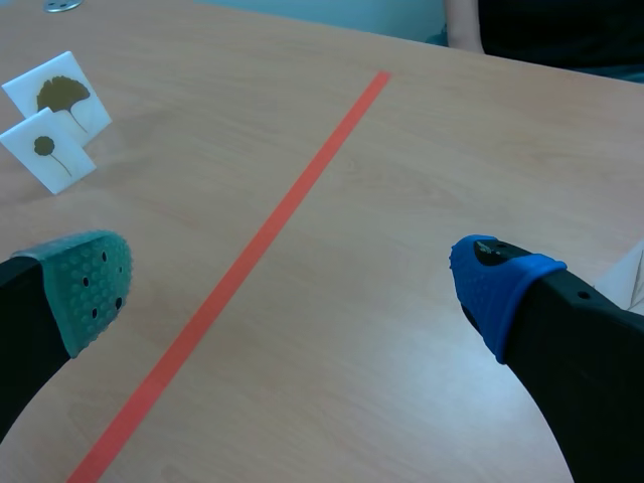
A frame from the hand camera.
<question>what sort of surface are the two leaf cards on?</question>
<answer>a light wood-look tabletop</answer>
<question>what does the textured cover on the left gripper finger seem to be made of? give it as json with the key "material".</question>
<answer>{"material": "rubber or silicone"}</answer>
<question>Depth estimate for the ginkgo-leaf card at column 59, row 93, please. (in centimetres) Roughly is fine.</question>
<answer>45</answer>
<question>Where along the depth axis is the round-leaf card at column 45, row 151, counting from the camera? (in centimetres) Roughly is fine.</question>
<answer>42</answer>
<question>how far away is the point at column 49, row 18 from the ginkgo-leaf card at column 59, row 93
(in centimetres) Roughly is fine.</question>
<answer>42</answer>
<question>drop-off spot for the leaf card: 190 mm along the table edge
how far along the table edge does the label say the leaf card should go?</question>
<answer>the label says it should go 190 mm along the table edge.</answer>
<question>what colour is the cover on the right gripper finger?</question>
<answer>the cover on the right finger is blue.</answer>
